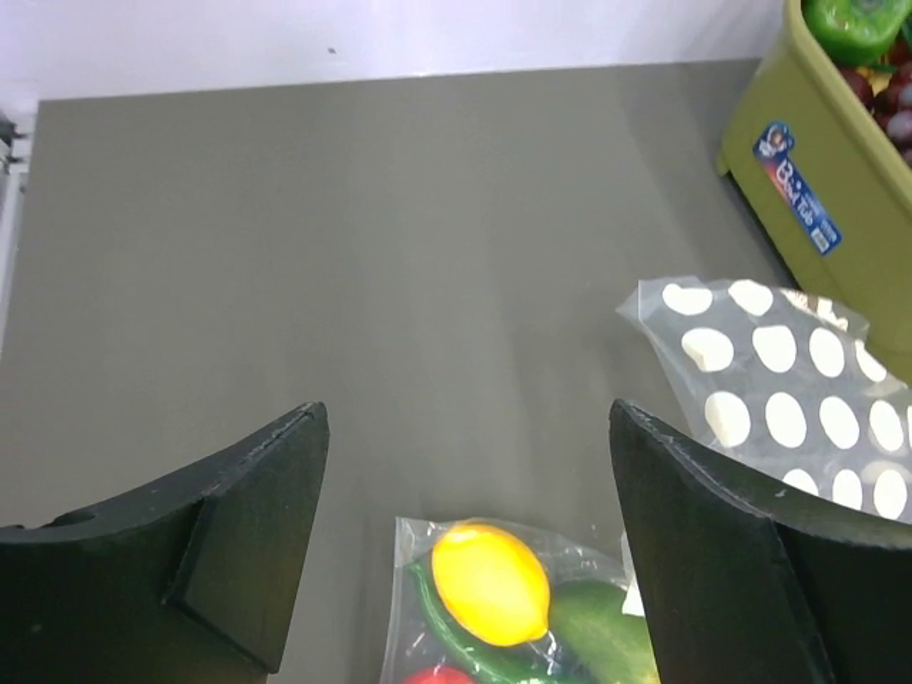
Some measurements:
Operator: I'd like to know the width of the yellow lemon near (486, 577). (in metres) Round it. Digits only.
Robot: 0.07
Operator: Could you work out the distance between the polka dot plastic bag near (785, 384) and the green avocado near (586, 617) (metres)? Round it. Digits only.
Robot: 0.19
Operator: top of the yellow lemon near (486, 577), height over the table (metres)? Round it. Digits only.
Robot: 0.06
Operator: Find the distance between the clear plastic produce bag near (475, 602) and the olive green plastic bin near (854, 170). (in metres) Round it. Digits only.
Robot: 0.41
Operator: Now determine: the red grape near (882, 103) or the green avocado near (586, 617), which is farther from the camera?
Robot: red grape
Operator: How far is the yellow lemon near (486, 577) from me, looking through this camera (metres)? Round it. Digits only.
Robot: 0.36
